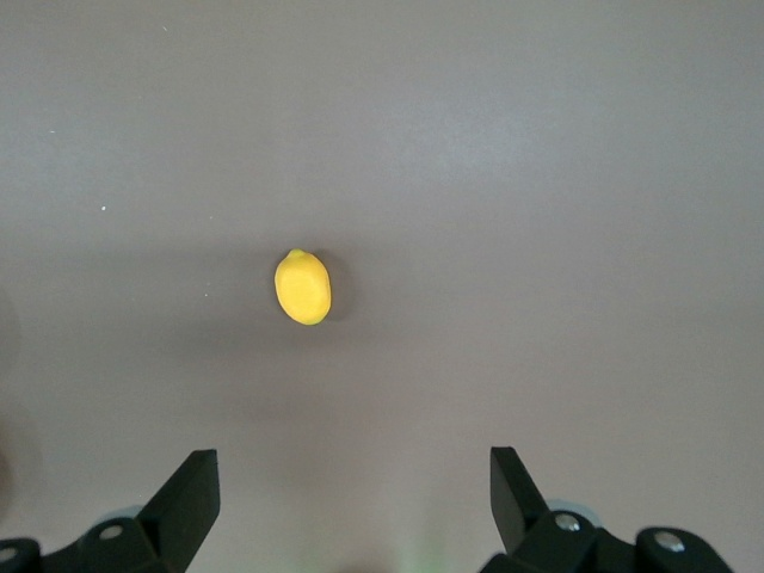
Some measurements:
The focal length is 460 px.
Do the fingers need to come up or go down in the wrist cam's view to aim at the lemon seen at (303, 291)? Return JSON.
Answer: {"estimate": "up"}
What is the depth gap between the gripper fingertips and the lemon seen at (303, 291), along the approach direction only, in centimeters? Return JSON.
Answer: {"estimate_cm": 36.5}
how far left-right is the lemon seen at (303, 291) relative to the hand
Give it in centimeters. Return JSON. Positive means left.
Answer: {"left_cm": 7.8}
